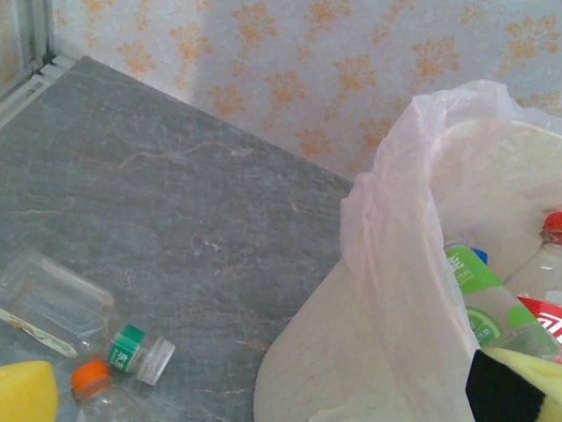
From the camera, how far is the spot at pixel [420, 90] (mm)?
approx. 540 millimeters
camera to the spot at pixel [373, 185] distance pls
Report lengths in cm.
approx. 23.3 centimeters
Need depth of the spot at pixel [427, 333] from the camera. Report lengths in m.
approx. 0.177 meters
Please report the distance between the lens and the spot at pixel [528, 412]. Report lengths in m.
approx. 0.075 meters
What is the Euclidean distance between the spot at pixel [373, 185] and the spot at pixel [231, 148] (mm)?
approx. 406 millimeters
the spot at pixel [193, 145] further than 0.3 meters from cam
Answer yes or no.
yes
